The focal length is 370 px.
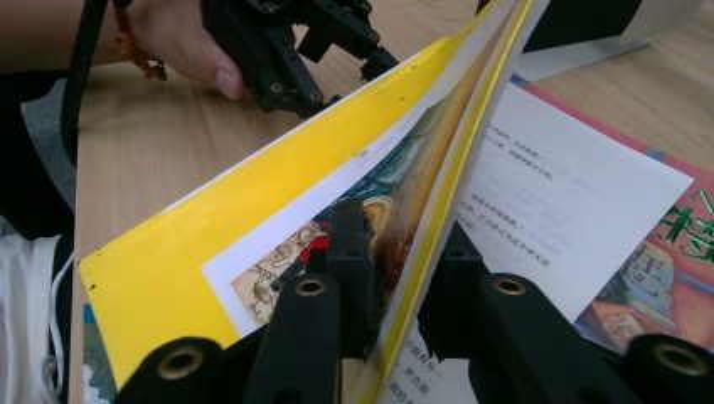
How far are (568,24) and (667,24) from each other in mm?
72

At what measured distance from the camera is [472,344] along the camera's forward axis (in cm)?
7.6

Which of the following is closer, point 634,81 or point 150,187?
point 150,187

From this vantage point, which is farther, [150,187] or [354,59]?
[354,59]

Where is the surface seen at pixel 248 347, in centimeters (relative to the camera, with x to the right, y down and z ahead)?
(-1.9, 2.6, 6.5)

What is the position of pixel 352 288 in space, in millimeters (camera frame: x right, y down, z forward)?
(-1, 18, 76)

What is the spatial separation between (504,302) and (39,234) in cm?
57.7

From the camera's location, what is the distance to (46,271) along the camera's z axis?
27.9 centimetres

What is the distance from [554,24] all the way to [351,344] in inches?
13.57

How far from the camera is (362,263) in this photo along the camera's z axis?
75 mm

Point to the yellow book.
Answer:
(253, 228)

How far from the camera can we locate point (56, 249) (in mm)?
300

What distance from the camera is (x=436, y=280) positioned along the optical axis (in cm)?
7.8

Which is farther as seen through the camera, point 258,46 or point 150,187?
point 150,187

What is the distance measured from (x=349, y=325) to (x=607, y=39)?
38.7cm

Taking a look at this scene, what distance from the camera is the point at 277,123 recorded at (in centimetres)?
28.8

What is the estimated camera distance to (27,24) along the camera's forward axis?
26.6cm

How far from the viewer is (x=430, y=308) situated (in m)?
0.081
